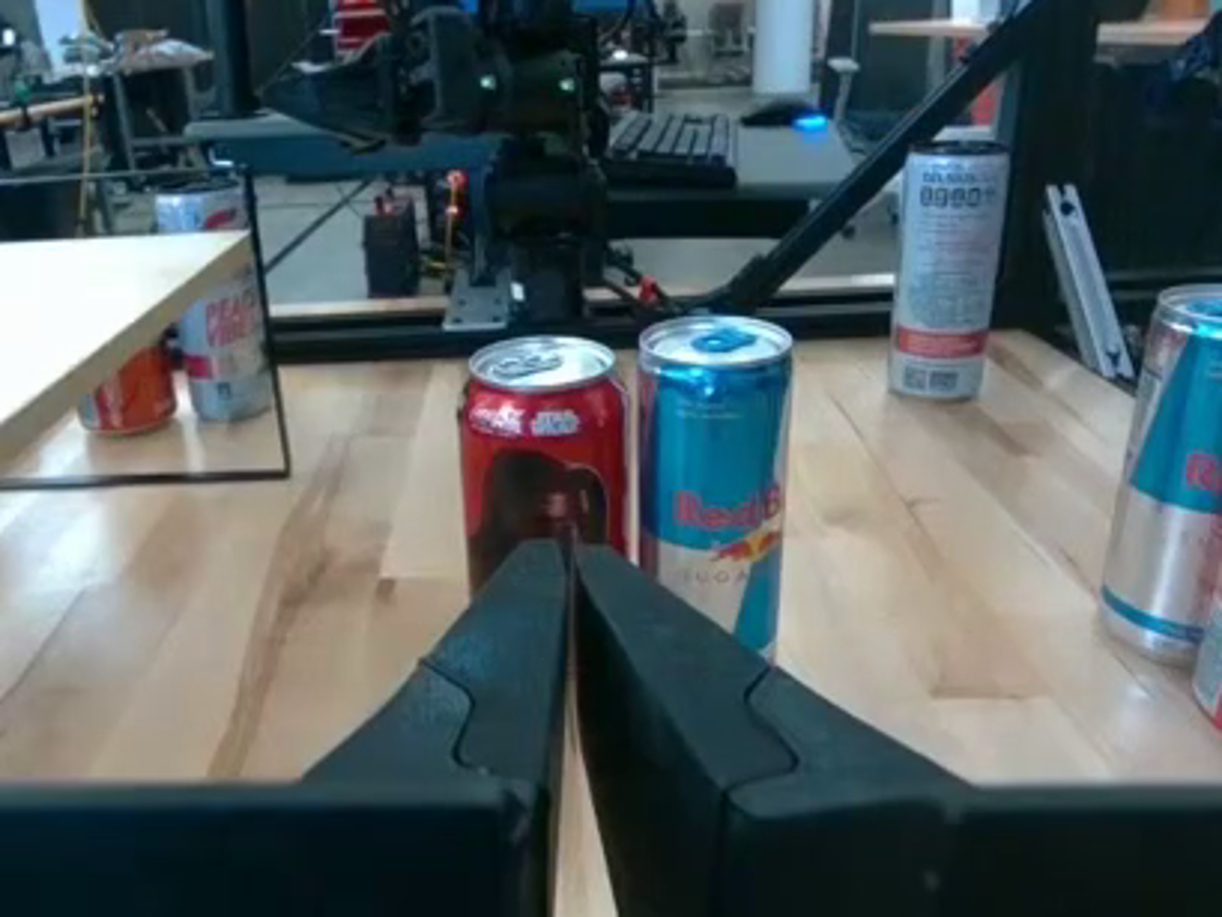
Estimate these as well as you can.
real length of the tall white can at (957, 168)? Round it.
6 inches
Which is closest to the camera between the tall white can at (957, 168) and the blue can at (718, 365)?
the blue can
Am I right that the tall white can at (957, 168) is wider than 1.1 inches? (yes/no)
yes
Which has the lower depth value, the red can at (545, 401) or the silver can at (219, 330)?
the red can
